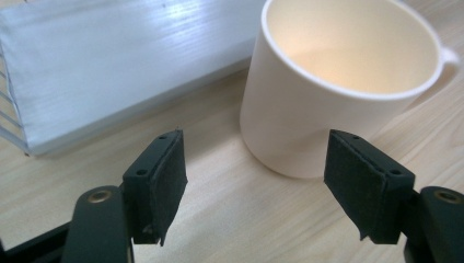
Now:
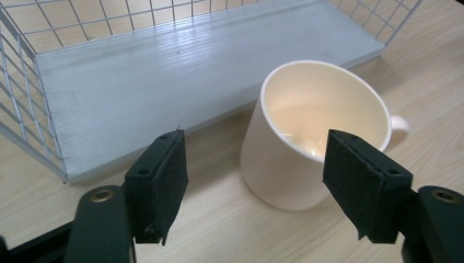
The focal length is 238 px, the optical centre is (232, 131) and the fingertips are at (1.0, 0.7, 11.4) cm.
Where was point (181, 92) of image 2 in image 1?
[167, 48]
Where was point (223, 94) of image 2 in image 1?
[219, 49]
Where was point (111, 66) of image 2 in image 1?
[83, 22]
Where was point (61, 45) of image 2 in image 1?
[25, 1]
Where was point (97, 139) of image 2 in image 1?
[66, 103]
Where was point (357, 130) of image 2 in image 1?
[388, 77]
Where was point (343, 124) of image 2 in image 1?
[372, 69]
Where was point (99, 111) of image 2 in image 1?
[68, 71]
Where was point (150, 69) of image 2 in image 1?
[130, 24]
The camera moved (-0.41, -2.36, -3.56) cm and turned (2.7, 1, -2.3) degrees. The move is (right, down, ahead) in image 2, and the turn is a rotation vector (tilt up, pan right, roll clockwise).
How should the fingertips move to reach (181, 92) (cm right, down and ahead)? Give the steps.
Same point in image 1: (167, 48)
Lens distortion: small
Without the rotation = (167, 48) rotated by (-2.7, -1, 2.3) degrees = (167, 57)
Shift in y = 57 − 92 = -35 px
Pixels from centre = 57 − 131 = -74 px
Depth = (focal length × move down − pixels from centre × move ahead) ÷ shift = (238 × (-2.36) − (-74) × (-3.56)) ÷ (-35) = (-561.68 − 263.44) ÷ (-35) = -825.12 ÷ (-35) = 23.6 cm
Right of the camera = (x − centre x) × depth ÷ focal length = (181 − 232) × 23.6 ÷ 238 = -5.1 cm
Down from the camera = (y − centre y) × depth ÷ focal length = (92 − 131) × 23.6 ÷ 238 = -3.9 cm
From the fingertips = (right, down, depth) − fingertips = (-5.1, -3.9, 23.6) − (1.0, 0.7, 11.4) = (-6.1, -4.6, 12.2) cm
Is that point where the fingertips would close? no
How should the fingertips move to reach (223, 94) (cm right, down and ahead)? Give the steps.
Same point in image 1: (219, 49)
Lens distortion: small
Without the rotation = (219, 49) rotated by (-2.7, -1, 2.3) degrees = (218, 61)
Shift in y = 61 − 94 = -33 px
Pixels from centre = 61 − 131 = -70 px
Depth = (focal length × move down − pixels from centre × move ahead) ÷ shift = (238 × (-2.36) − (-70) × (-3.56)) ÷ (-33) = (-561.68 − 249.2) ÷ (-33) = -810.88 ÷ (-33) = 24.6 cm
Right of the camera = (x − centre x) × depth ÷ focal length = (223 − 232) × 24.6 ÷ 238 = -0.9 cm
Down from the camera = (y − centre y) × depth ÷ focal length = (94 − 131) × 24.6 ÷ 238 = -3.8 cm
From the fingertips = (right, down, depth) − fingertips = (-0.9, -3.8, 24.6) − (1.0, 0.7, 11.4) = (-1.9, -4.5, 13.2) cm
Is that point where the fingertips would close? no
